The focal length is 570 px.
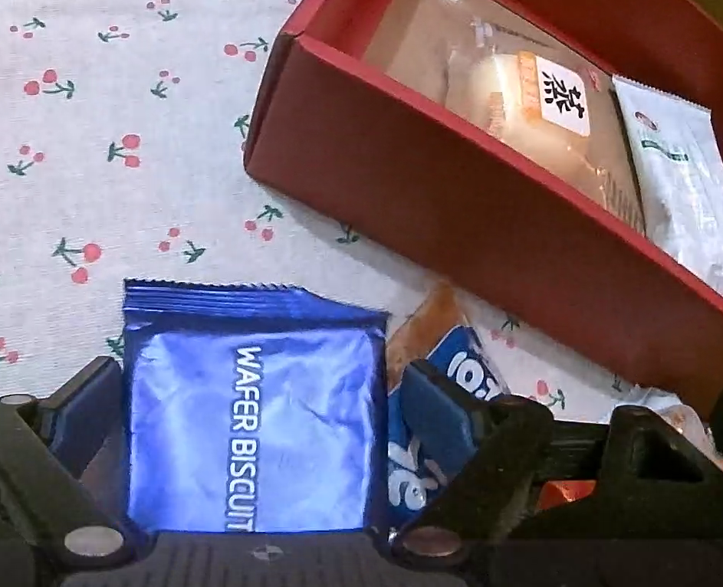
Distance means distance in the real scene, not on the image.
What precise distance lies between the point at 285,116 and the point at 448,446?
0.100m

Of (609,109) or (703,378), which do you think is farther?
(609,109)

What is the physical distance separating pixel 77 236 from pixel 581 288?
0.539 feet

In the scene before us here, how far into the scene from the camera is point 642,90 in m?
0.280

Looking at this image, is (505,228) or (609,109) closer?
(505,228)

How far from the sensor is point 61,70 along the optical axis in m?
0.178

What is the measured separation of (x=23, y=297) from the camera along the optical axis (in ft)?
0.496

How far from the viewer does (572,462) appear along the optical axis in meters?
0.100

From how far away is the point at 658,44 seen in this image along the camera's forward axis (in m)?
0.269

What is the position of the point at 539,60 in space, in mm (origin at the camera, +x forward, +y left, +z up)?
(203, -72, 88)

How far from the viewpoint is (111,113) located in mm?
182

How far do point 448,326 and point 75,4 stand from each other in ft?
0.617

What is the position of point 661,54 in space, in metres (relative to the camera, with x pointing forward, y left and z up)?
(0.274, -0.176, 0.128)

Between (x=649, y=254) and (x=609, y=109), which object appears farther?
(x=609, y=109)

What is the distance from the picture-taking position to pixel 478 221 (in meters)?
0.170

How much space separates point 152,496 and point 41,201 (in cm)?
10.2

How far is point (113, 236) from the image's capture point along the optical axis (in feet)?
0.553

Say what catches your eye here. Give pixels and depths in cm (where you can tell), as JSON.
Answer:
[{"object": "wrapped round bun", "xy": [535, 106], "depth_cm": 19.1}, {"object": "blue wafer biscuit packet", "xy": [253, 414], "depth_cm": 13.6}, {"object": "red box", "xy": [460, 200], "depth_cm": 16.4}, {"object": "blue-and-white packet", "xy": [466, 360]}, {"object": "white packet", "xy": [682, 191], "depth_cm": 24.9}]
